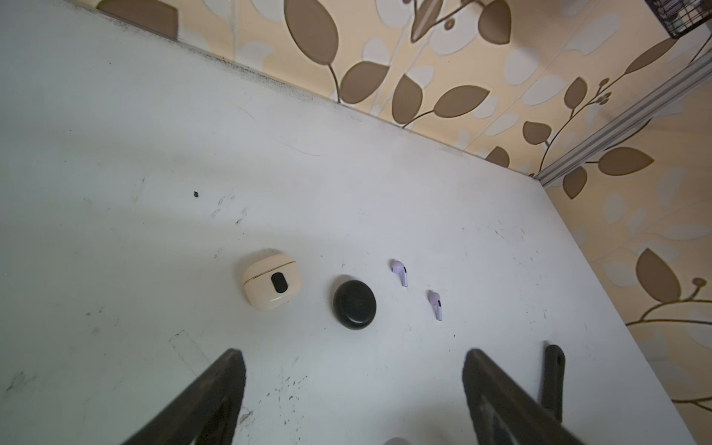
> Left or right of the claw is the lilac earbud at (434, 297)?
right
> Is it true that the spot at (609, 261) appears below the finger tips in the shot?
no
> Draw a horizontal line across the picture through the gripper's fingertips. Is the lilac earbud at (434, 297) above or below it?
above
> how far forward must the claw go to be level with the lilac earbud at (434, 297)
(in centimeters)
18.8 centimeters
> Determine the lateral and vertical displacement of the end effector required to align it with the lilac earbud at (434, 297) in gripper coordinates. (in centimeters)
10.6 centimeters to the right, then 14.1 centimeters down
